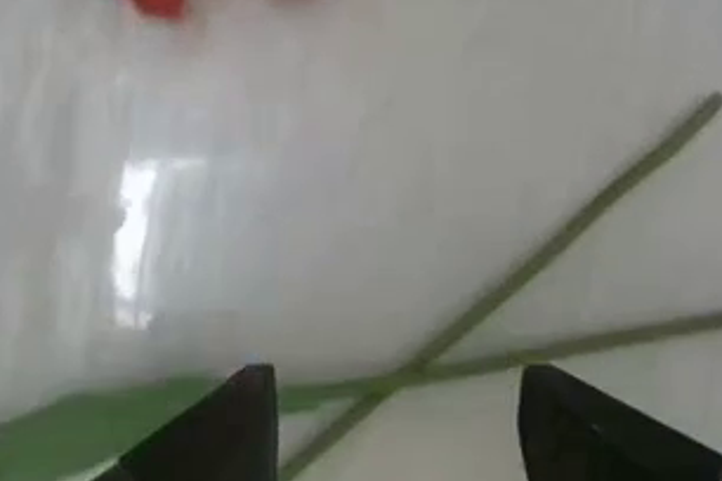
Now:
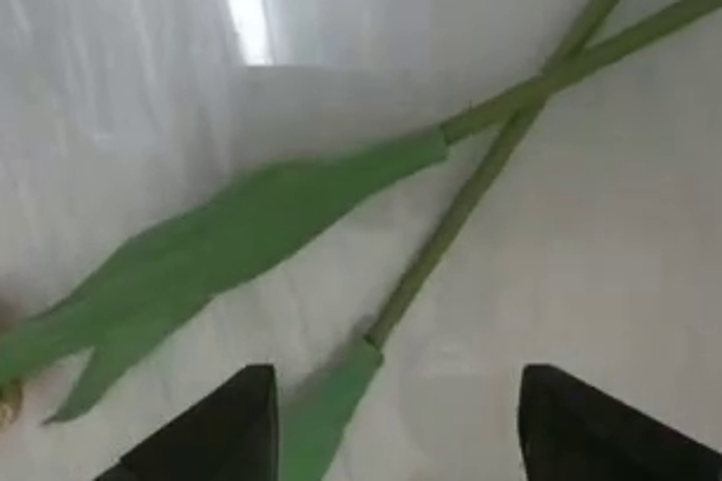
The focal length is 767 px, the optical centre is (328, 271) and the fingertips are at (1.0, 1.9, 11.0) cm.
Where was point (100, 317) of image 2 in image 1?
[10, 447]
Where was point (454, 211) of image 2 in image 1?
[310, 449]
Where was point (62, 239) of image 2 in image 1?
out of view
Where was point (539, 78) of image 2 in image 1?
[391, 376]
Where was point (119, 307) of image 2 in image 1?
[30, 444]
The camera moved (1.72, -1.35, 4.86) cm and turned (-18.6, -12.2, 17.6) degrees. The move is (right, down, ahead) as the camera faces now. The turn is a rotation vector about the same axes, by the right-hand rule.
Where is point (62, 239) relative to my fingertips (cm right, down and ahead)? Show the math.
In image 1: out of view, so can't triangulate
Estimated depth ≈ 17.0 cm
Right of the camera = (x − centre x) × depth ÷ focal length = (62 − 328) × 17.0 ÷ 767 = -5.9 cm
Down from the camera = (y − centre y) × depth ÷ focal length = (239 − 271) × 17.0 ÷ 767 = -0.7 cm
Offset = (right, down, depth) − fingertips = (-5.9, -0.7, 17.0) − (1.0, 1.9, 11.0) = (-6.9, -2.6, 6.0) cm
Between the fingers? no
